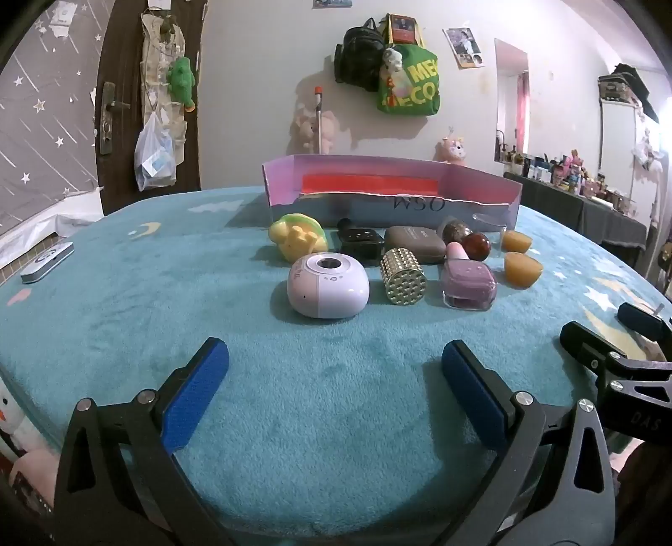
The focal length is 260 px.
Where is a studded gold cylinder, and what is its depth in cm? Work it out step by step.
Pixel: (404, 281)
Edge pixels: (383, 281), (422, 272)
Size in the image = sqrt((422 - 383)**2 + (281 - 272)**2) = 40 px
Physical size ~ 2.4 cm
Distance = focal length * physical size / size in the image = 260 * 2.4 / 40 = 15.6 cm
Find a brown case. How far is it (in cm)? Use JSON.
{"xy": [428, 247], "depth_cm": 19.5}
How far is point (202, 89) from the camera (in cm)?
105.3
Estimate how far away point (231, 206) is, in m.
0.37
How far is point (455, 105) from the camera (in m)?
1.14
